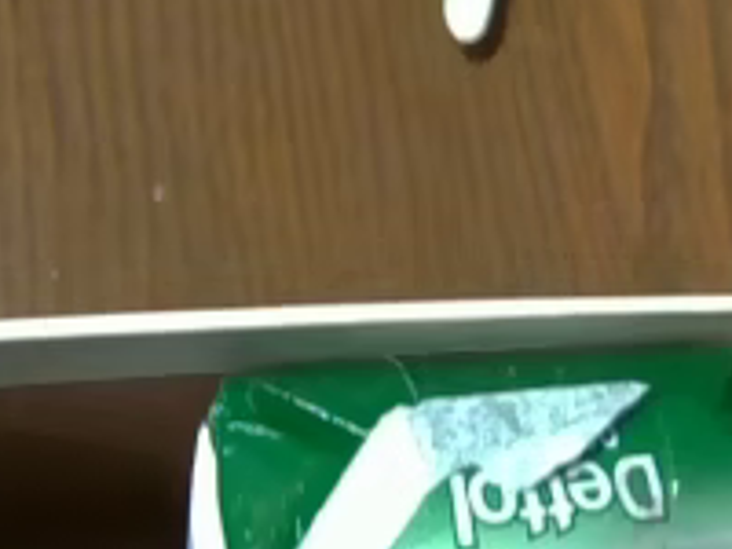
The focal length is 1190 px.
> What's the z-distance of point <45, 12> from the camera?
20.3 centimetres
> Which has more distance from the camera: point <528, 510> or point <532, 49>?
point <532, 49>
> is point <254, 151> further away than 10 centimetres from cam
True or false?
true
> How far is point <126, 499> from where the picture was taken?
15.3 centimetres
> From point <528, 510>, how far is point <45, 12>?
13.7 centimetres
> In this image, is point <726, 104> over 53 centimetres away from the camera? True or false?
false
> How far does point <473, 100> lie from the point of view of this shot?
21.9 centimetres
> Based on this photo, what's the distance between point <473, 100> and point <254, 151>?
4.2 centimetres
